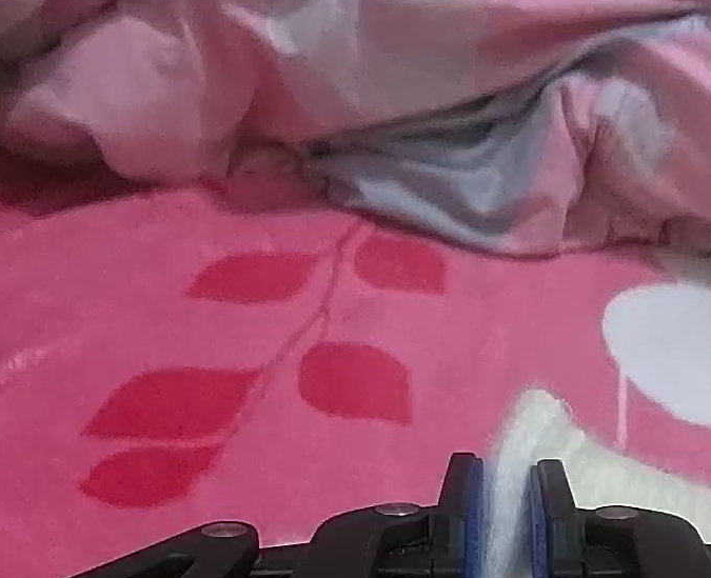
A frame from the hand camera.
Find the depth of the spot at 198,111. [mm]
361 mm
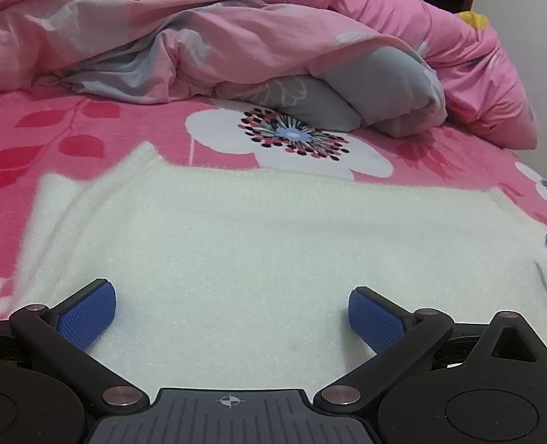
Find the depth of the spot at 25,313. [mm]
84 mm
